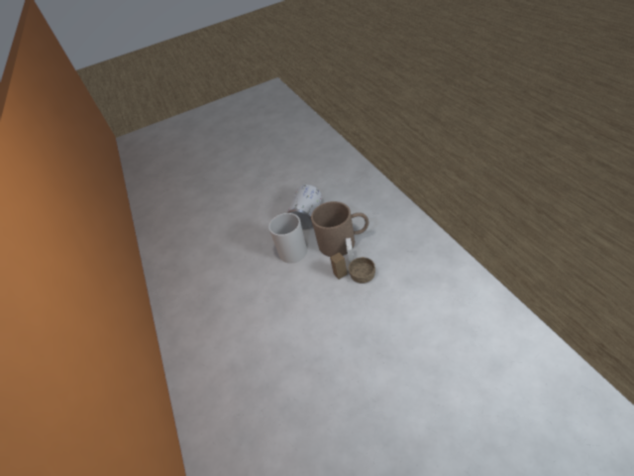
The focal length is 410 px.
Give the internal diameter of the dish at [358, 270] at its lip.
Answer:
6 cm
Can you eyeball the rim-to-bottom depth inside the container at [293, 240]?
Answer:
10 cm
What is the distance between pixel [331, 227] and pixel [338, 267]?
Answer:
9 cm
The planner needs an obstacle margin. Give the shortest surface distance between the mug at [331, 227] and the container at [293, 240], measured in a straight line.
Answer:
3 cm
